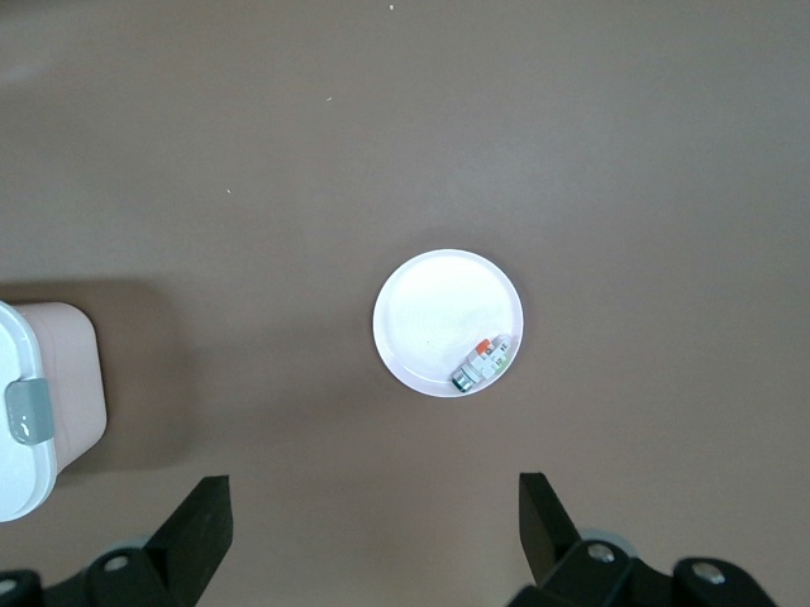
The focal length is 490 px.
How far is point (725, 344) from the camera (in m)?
0.61
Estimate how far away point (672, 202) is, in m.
0.59
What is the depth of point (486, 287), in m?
0.61
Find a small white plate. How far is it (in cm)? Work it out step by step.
Position in the image: (448, 300)
Edge pixels: (373, 323), (522, 323)
Apparent size = 522 − 373 = 149 px
True size ≈ 18.3 cm
Distance = focal length × true size ÷ apparent size = 490 × 18.3 ÷ 149 = 60.2 cm
